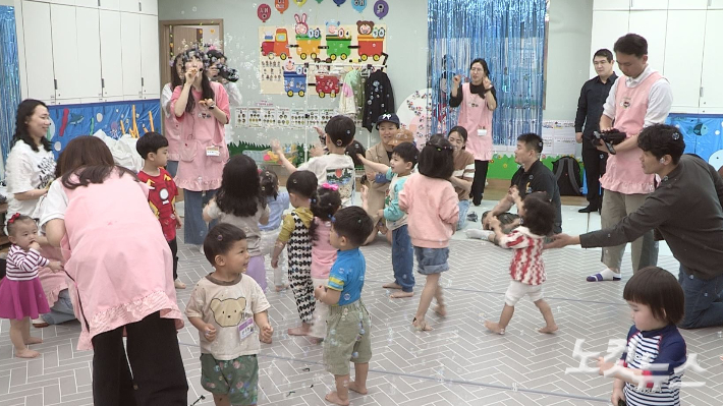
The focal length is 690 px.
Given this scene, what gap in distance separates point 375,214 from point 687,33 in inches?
165

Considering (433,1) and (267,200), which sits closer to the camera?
(267,200)

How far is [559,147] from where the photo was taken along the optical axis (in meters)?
8.38

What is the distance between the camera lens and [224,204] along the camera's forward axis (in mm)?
3672

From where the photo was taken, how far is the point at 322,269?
3607mm

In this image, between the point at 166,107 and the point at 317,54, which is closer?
the point at 166,107

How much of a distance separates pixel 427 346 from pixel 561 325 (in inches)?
36.0

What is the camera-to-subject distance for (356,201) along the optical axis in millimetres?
7453

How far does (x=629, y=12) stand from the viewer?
24.5 feet

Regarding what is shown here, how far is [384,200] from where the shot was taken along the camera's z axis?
5.70 metres

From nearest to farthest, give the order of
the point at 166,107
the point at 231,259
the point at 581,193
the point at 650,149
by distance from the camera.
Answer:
the point at 231,259 → the point at 650,149 → the point at 166,107 → the point at 581,193

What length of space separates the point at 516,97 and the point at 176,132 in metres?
4.11

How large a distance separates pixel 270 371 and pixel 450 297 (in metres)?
1.60

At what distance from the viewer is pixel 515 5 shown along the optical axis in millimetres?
8156

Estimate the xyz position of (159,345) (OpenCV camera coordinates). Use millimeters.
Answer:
(-730, 515, 2498)

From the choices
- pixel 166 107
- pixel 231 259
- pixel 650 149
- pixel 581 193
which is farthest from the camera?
pixel 581 193

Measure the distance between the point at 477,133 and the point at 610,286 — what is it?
3092mm

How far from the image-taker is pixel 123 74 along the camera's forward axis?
799 centimetres

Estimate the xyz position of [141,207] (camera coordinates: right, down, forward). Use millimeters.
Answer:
(-807, 15, 2531)

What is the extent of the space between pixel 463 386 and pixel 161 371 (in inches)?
59.5

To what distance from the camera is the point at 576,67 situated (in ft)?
27.1

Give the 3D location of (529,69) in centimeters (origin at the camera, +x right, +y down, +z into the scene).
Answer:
(200, -159, 825)

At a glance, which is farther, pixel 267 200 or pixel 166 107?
pixel 166 107
